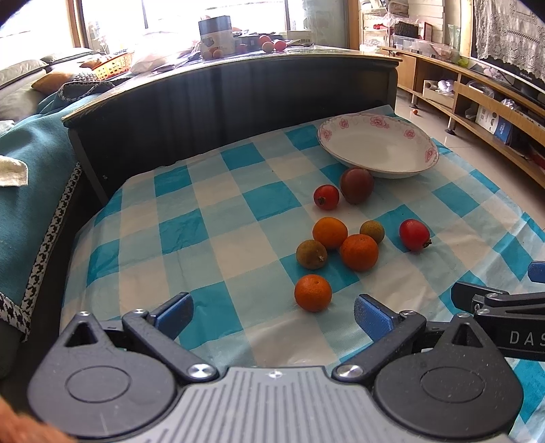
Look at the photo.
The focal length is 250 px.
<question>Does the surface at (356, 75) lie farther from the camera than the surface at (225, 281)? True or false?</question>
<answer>true</answer>
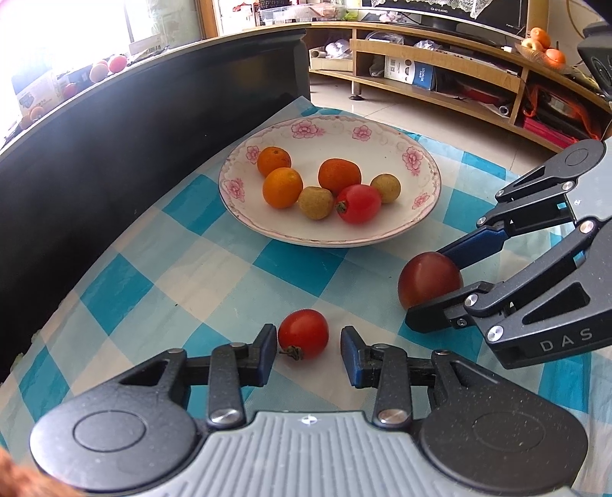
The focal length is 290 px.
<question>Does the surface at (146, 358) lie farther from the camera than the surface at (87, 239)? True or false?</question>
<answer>false</answer>
